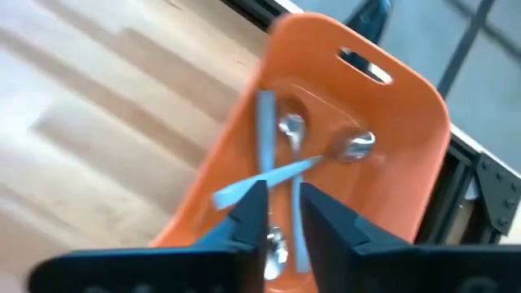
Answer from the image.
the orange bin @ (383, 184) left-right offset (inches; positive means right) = 3
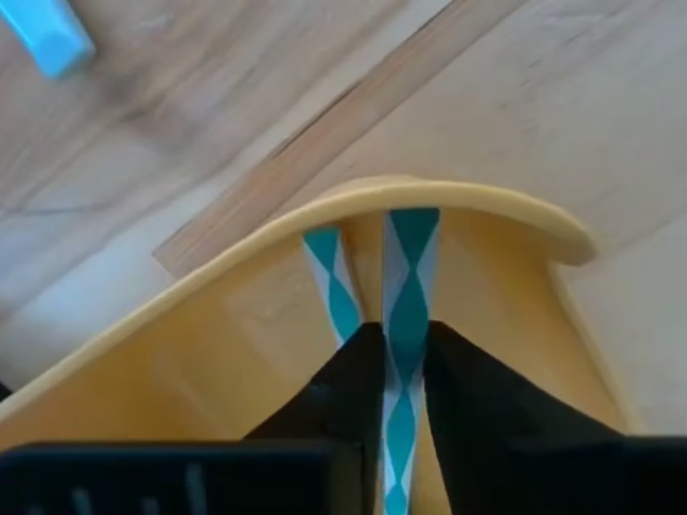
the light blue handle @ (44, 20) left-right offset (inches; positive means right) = -4
